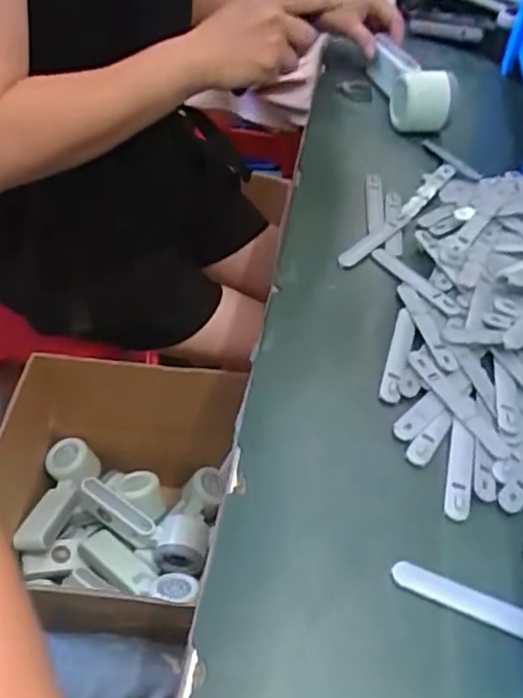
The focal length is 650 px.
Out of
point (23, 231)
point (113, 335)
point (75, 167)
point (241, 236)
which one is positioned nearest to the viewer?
point (75, 167)

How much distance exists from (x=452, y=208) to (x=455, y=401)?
0.225 meters

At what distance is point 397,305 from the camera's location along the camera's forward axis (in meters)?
0.520

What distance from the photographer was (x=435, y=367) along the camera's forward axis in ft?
1.524

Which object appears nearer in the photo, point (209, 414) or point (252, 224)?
point (209, 414)

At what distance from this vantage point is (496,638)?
34.7 cm

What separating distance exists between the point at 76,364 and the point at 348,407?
0.393m

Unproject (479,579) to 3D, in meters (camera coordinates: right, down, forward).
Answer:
(0.124, 0.131, 0.369)

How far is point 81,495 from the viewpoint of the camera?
77.1cm

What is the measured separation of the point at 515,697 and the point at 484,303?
284 mm

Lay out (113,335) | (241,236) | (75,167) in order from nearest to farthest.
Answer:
(75,167) → (113,335) → (241,236)

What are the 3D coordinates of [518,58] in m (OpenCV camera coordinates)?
(0.306, -0.345, 0.804)

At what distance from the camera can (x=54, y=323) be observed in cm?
78.0

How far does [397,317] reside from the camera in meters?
0.503

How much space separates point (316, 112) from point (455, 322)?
33.9 centimetres

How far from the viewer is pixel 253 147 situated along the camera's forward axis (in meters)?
1.557

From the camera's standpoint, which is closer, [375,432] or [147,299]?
[375,432]

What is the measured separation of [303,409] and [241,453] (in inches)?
2.14

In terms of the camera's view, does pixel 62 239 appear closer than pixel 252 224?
Yes

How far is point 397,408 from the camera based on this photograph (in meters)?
0.445

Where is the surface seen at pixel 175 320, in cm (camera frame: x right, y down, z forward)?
(-10.2, -3.4, 77.0)

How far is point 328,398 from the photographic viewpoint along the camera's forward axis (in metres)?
0.446

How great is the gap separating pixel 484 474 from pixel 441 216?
27.0 centimetres
